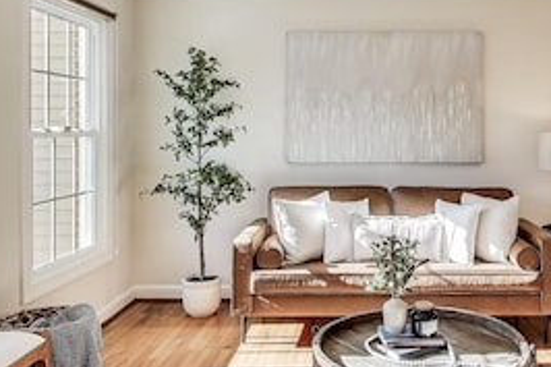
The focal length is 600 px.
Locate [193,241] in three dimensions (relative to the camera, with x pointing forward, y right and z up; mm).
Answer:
(4952, -611, -452)

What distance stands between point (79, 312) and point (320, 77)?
97.6 inches

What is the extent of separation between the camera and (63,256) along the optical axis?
406 cm

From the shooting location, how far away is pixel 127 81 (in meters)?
4.87

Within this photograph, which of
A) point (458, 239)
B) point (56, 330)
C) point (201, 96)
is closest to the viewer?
point (56, 330)

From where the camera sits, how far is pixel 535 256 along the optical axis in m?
3.63

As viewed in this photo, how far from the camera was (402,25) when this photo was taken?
4.66m

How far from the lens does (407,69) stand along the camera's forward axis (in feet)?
15.1

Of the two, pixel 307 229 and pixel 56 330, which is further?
pixel 307 229

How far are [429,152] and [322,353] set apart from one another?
2.56 metres

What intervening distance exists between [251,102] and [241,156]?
43 cm

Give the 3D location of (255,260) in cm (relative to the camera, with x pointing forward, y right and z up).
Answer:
(394, -10, -49)

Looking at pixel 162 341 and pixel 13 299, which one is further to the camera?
pixel 162 341

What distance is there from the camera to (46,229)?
3.90 meters

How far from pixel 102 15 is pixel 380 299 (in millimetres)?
2714

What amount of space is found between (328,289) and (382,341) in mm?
1309

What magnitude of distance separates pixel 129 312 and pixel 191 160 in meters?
1.22

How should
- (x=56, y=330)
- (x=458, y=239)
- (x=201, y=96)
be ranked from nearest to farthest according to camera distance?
(x=56, y=330)
(x=458, y=239)
(x=201, y=96)

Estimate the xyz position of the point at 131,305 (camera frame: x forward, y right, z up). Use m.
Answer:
(4.91, -1.06, -0.93)

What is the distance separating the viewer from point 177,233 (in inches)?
196

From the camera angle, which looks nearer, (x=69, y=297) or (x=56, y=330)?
(x=56, y=330)

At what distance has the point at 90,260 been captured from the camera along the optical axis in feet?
14.1

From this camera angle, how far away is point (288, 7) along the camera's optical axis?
188 inches
